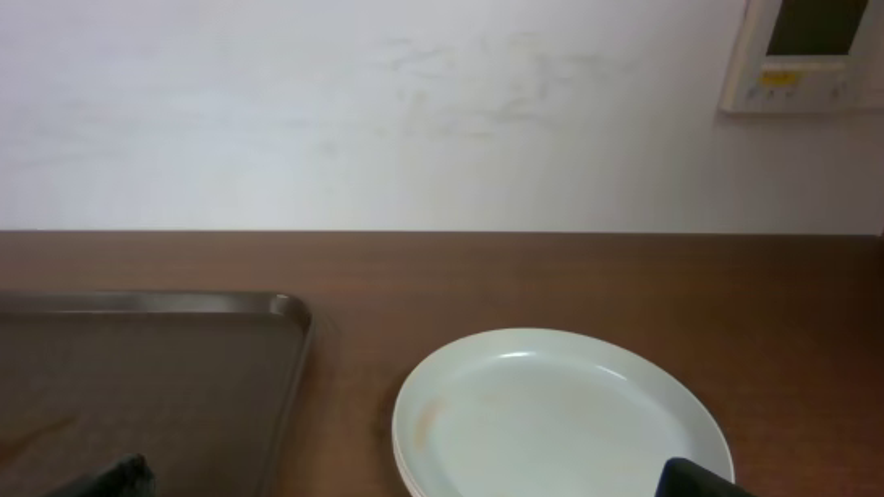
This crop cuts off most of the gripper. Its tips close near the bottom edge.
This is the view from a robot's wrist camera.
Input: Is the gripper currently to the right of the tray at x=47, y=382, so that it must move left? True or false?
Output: true
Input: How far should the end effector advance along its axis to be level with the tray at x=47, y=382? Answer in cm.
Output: Roughly 24.5 cm.
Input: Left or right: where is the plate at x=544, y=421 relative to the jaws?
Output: Confirmed: right.
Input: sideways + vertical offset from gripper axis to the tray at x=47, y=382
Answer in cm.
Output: The gripper should go 26.1 cm left and 15.0 cm down.
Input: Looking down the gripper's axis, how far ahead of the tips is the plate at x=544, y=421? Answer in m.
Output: It's 0.202 m.
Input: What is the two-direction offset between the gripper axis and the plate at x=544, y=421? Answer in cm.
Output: Shift 9.1 cm right and 14.8 cm down.
